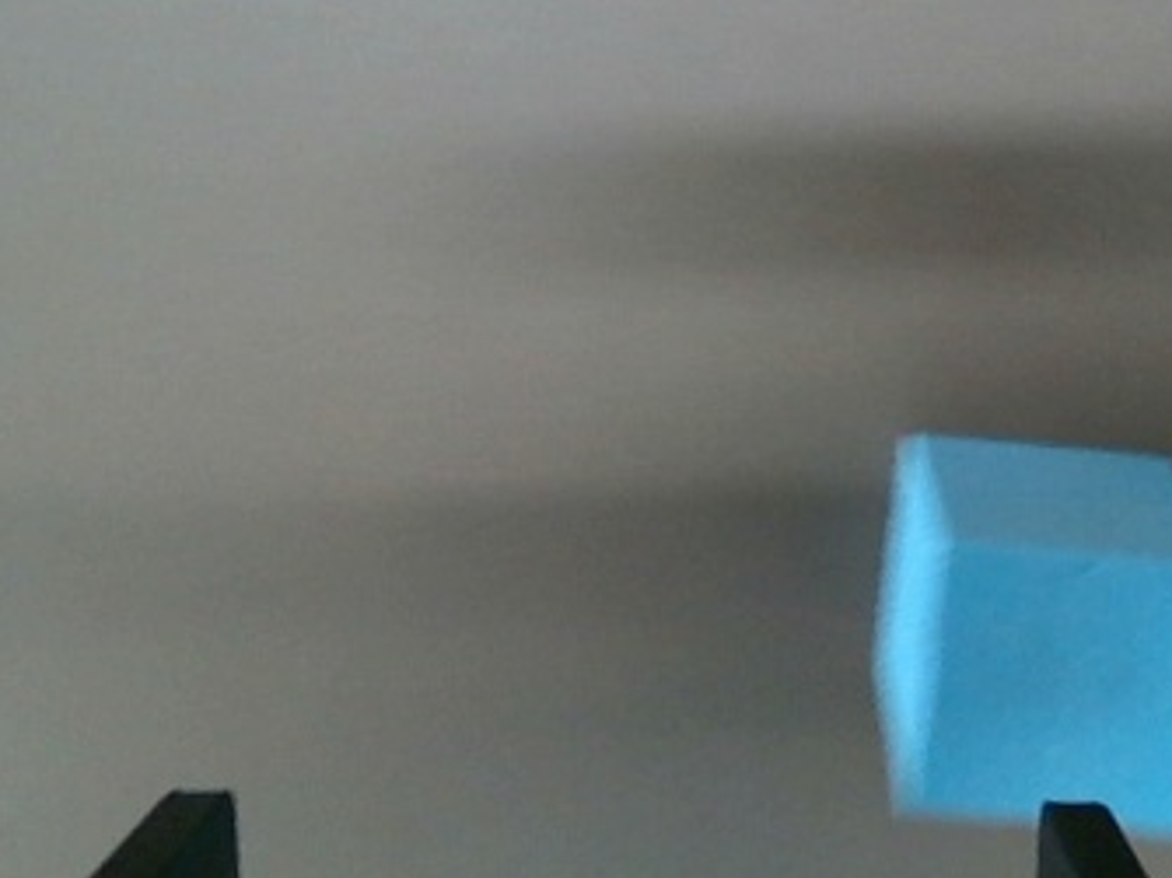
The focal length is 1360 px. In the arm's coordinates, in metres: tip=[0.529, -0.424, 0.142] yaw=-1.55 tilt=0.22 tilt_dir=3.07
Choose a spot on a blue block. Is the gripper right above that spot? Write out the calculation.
Blue block: at (1061, 585)
Going straight down, the gripper lands at: (692, 404)
Offset right in the picture: about 0.066 m
Offset up in the picture: about -0.006 m
Picture right, in the arm's axes = (cos(yaw), sin(yaw)) = (cos(-1.55), sin(-1.55)) = (0.021, -1.000)
Picture up, in the arm's axes = (-sin(yaw), cos(yaw)) = (1.000, 0.021)
Move = offset right * picture right + offset up * picture up = 0.066 * (0.021, -1.000) + (-0.006) * (1.000, 0.021) = (-0.005, -0.066) m
Goal = tip + move = (0.529, -0.424) + (-0.005, -0.066) = (0.524, -0.490) m
Distance to move = sqrt((-0.005)^2 + (-0.066)^2) = 0.066 m
Lined up (within 0.02 m)? 0.066 >= 0.02, so no
